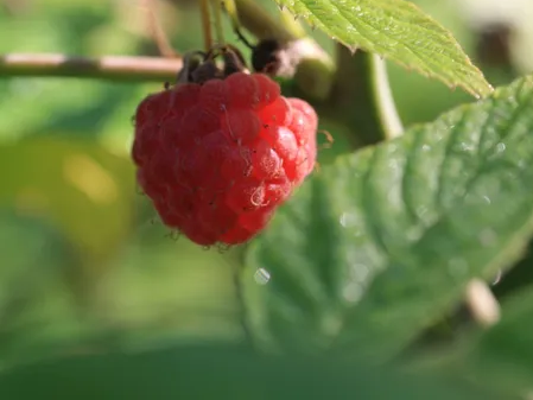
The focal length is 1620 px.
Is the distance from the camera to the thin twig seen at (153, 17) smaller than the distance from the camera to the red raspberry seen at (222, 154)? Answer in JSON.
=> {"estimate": false}
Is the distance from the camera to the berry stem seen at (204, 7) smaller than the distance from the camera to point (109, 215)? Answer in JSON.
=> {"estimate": true}
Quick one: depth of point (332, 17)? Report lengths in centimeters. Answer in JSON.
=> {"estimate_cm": 15.5}
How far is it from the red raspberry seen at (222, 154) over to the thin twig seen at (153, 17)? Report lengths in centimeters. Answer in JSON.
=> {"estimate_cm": 3.3}
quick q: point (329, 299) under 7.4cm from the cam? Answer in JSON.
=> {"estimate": false}
